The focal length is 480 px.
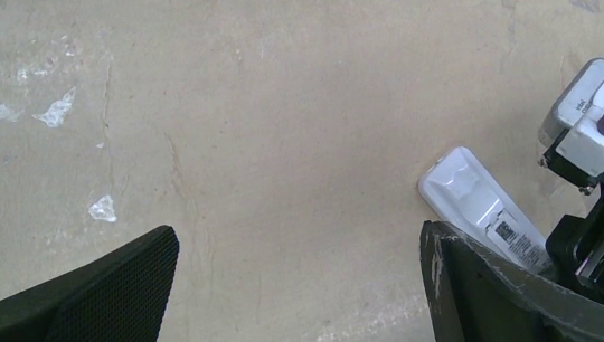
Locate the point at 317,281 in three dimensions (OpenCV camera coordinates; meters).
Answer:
(0.011, 0.076, 0.338)

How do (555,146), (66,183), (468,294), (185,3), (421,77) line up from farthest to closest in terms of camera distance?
(421,77) → (185,3) → (66,183) → (555,146) → (468,294)

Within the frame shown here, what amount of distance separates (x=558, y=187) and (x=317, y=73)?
0.215 meters

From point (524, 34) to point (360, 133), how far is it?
167mm

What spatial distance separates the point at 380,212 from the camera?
34.9 centimetres

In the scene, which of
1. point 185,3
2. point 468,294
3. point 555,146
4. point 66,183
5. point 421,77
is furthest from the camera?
point 421,77

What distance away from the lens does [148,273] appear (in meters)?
0.129

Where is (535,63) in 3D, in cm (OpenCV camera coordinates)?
(19.2, -8.9, 38.0)

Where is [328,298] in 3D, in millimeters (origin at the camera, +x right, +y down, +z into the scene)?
(19, 89, 338)

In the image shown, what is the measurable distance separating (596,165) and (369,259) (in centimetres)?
19.1

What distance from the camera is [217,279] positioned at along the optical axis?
1.071ft

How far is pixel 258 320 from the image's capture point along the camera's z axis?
12.96 inches

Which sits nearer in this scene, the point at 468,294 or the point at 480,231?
the point at 468,294

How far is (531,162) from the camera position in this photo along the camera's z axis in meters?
0.373

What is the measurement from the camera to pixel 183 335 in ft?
1.051

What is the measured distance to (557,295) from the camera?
0.287 ft

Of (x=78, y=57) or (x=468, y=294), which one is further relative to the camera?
(x=78, y=57)

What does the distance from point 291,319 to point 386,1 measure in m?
0.244

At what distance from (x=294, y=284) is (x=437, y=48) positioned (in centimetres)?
20.8

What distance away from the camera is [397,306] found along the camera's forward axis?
1.134ft

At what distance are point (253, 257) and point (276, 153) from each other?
0.239 ft

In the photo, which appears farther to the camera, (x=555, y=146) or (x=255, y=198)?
(x=255, y=198)

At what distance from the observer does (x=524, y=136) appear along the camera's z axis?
373 millimetres
